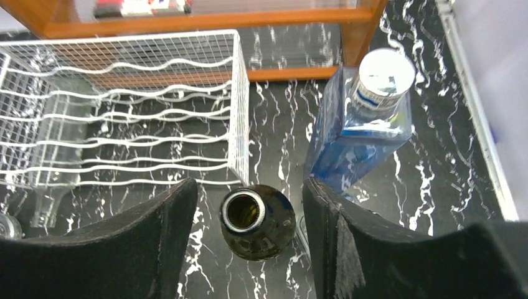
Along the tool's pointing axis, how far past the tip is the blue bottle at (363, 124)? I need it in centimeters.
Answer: 5.4 centimeters
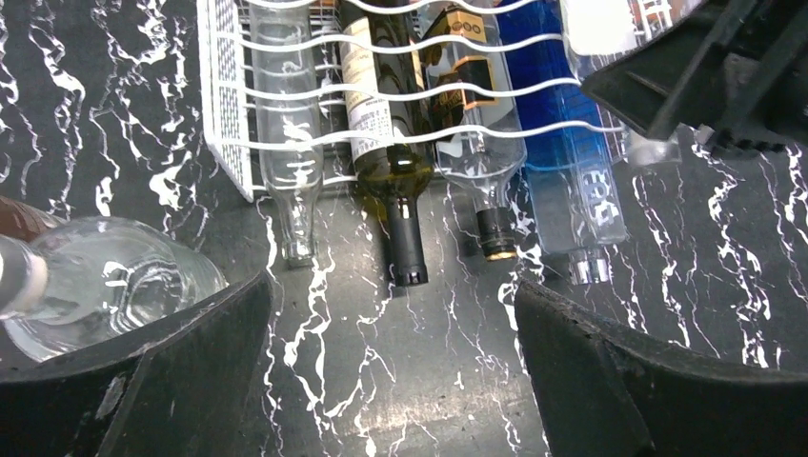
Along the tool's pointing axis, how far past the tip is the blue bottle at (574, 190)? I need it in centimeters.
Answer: 18.8 centimeters
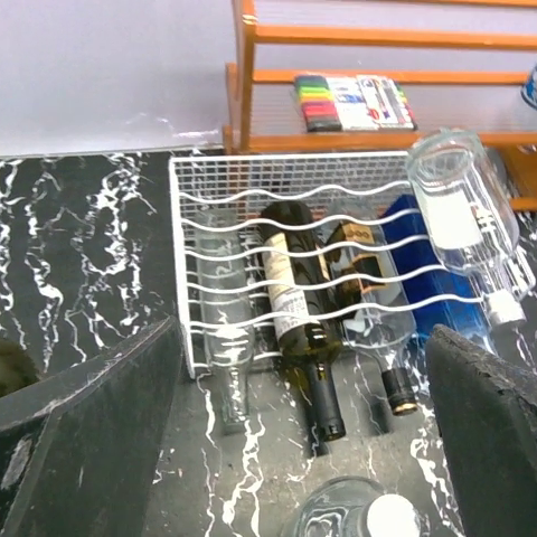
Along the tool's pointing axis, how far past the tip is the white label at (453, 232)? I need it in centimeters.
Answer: 31.0 centimeters
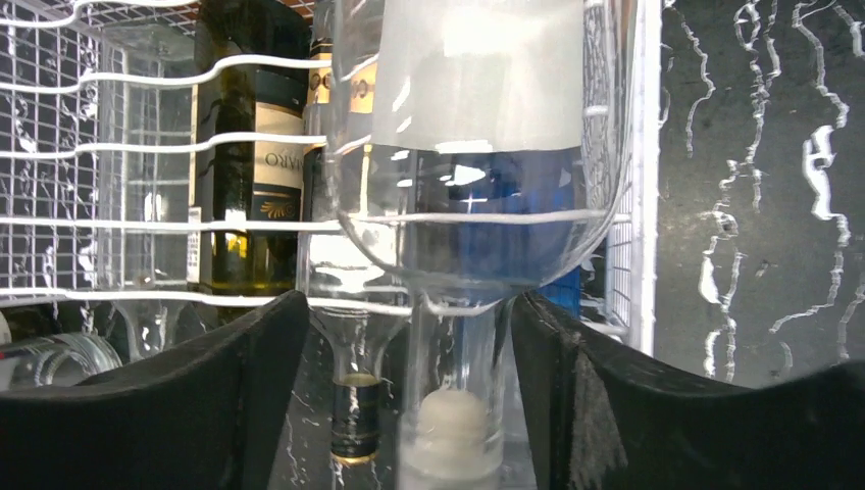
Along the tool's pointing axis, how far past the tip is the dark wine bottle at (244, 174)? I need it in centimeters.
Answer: 12.1 centimeters
